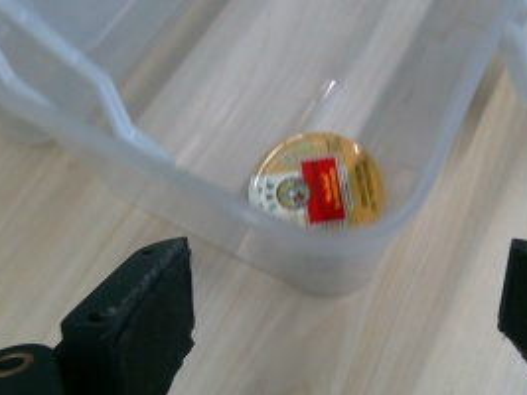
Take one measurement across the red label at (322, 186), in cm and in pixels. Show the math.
Real size ≈ 3.4 cm
Edges: (318, 158), (327, 219)
Apparent size = sqrt((327 - 318)^2 + (219 - 158)^2) = 62 px
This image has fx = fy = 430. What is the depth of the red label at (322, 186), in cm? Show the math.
Distance = focal length * real size / apparent size = 430 * 3.4 / 62 = 23.6 cm
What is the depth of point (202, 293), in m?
0.232
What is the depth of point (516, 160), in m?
0.254
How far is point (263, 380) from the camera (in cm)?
21.5
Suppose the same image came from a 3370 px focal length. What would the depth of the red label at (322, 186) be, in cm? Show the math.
Distance = focal length * real size / apparent size = 3370 * 3.4 / 62 = 184.8 cm
